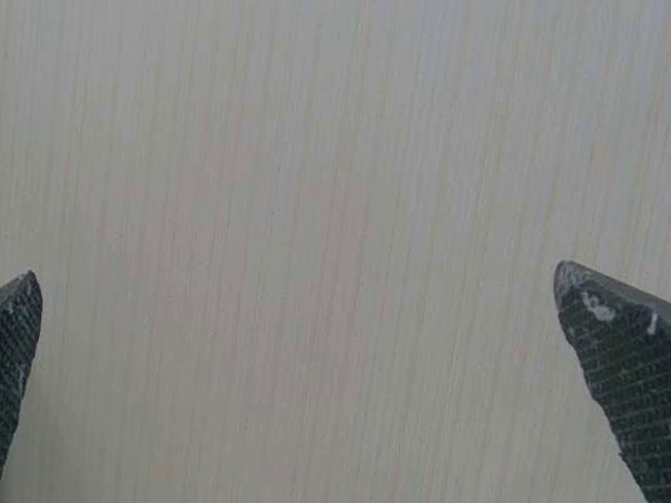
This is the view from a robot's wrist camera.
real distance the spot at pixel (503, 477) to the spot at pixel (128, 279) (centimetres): 59.1
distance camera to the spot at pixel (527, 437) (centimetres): 88.1
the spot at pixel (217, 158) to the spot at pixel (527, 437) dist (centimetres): 52.2
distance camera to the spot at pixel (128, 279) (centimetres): 91.6
